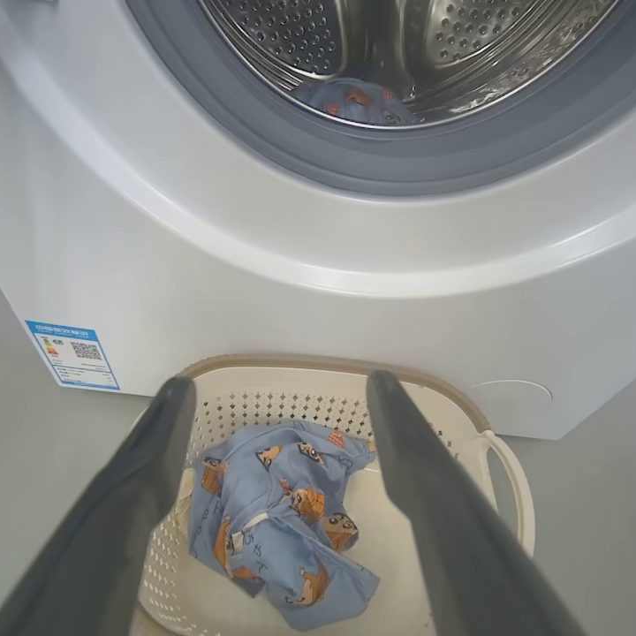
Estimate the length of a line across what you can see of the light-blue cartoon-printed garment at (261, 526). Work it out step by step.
Real size: about 14.2 cm
Edges: (189, 529), (354, 524)
Size in the image = sqrt((354 - 189)^2 + (529 - 524)^2) = 165 px
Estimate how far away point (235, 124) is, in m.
0.250
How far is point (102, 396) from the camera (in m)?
0.484
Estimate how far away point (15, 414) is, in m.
0.460
